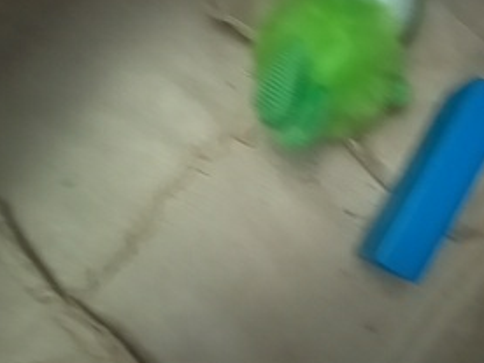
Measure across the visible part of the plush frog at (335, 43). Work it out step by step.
Actual span ~ 4.7 cm
Endpoints: (255, 43), (405, 43)
Apparent span = 405 - 255 = 150 px
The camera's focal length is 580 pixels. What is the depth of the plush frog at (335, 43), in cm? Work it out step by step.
Distance = focal length * actual span / apparent span = 580 * 4.7 / 150 = 18.2 cm
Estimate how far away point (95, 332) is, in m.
0.204
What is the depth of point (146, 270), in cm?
20.5
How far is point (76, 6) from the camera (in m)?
0.209
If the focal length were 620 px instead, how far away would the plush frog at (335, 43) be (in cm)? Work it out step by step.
Distance = focal length * actual span / apparent span = 620 * 4.7 / 150 = 19.4 cm
